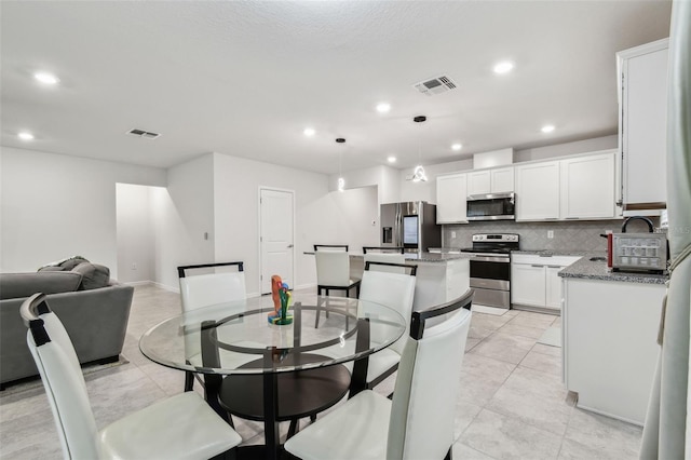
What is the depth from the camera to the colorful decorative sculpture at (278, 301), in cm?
184.2
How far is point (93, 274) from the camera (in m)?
2.848
